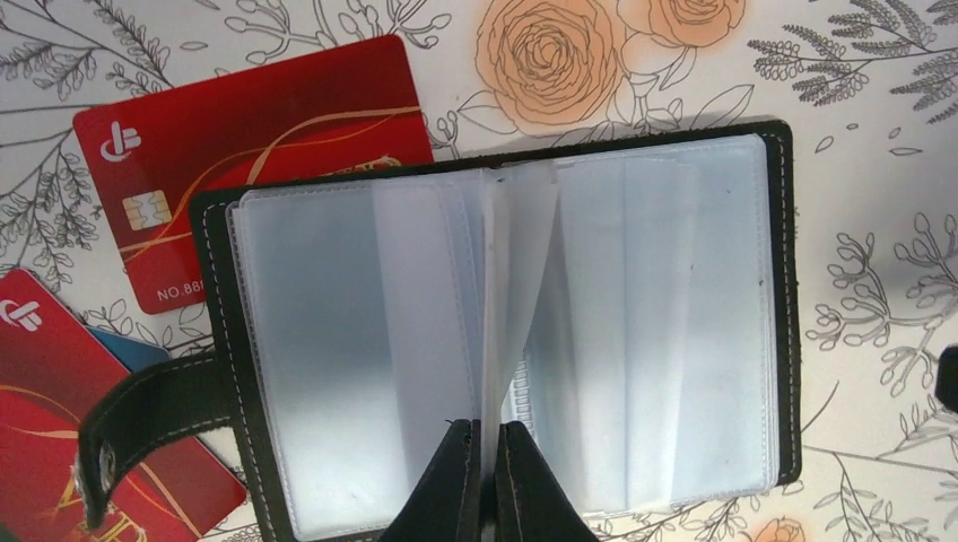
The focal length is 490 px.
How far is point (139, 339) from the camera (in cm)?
13.0
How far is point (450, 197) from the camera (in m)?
0.120
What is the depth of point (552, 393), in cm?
12.9
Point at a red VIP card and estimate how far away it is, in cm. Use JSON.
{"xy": [311, 115], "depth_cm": 12.5}
